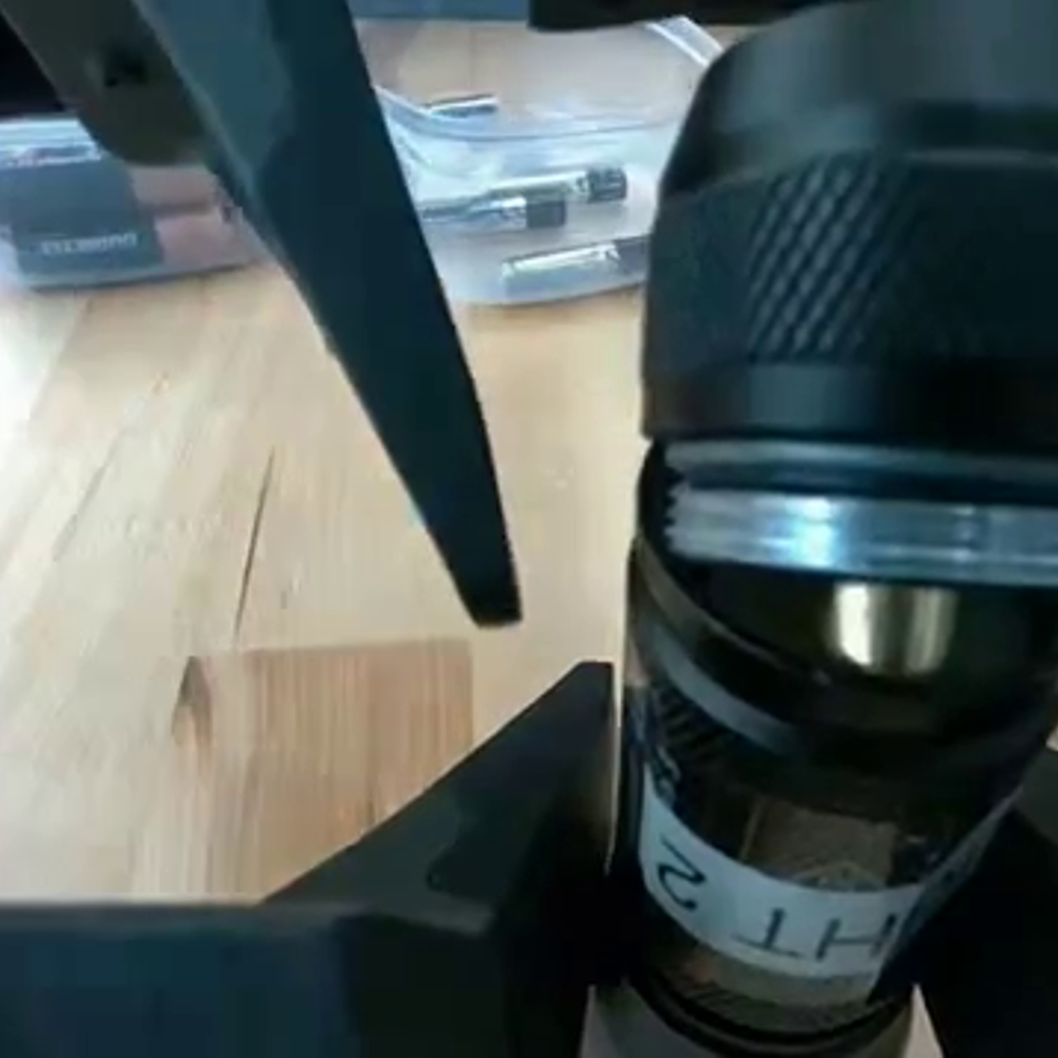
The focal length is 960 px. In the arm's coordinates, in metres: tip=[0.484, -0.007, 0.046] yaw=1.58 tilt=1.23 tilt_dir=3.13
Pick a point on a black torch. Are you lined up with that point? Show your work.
Black torch: at (935, 240)
Going straight down, the gripper lands at: (712, 873)
Offset right in the picture ≈ 0.000 m
Offset up in the picture ≈ -0.029 m, after correcting for the viewing angle (in raw pixels, the point is above the landing spot)
Picture right, in the arm's axes = (cos(yaw), sin(yaw)) = (cos(1.58), sin(1.58)) = (-0.009, 1.000)
Picture up, in the arm's axes = (-sin(yaw), cos(yaw)) = (-1.000, -0.009)
Move = offset right * picture right + offset up * picture up = 0.000 * (-0.009, 1.000) + (-0.029) * (-1.000, -0.009) = (0.029, 0.000) m
New position = tip + move = (0.484, -0.007) + (0.029, 0.000) = (0.513, -0.007) m
Length of the move = sqrt(0.029^2 + 0.000^2) = 0.029 m
Lined up (within 0.02 m)? 0.029 >= 0.02, so no
